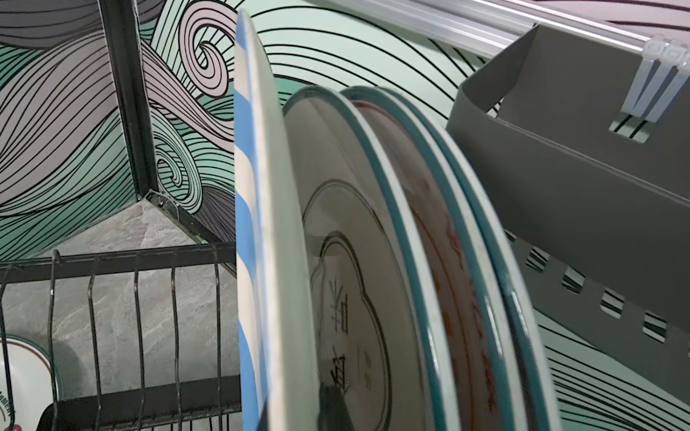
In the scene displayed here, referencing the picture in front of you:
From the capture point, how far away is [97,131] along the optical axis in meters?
0.558

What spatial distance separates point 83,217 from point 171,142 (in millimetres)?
187

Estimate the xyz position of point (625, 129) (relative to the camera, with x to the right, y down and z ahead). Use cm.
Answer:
(14.4, -4.4, 22.6)

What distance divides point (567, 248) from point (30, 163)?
61.4 centimetres

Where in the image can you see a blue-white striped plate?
(258,257)

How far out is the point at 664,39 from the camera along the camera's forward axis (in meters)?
0.214

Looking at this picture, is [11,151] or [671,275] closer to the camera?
[671,275]

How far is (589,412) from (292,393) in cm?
39.3

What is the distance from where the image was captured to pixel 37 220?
0.548 meters

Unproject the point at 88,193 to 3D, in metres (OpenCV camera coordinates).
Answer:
(-0.400, -0.033, 0.596)

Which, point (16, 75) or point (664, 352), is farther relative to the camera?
point (16, 75)

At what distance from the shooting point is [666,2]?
0.222m

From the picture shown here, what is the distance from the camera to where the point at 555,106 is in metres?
0.239

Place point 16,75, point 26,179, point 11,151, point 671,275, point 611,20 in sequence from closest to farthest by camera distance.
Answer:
point 671,275
point 611,20
point 16,75
point 11,151
point 26,179

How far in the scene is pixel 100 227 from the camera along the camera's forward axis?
0.570 m

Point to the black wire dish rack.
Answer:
(82,408)

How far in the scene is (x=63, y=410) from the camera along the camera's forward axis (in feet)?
1.149

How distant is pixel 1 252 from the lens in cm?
52.8

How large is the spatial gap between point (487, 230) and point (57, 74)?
57.4 centimetres
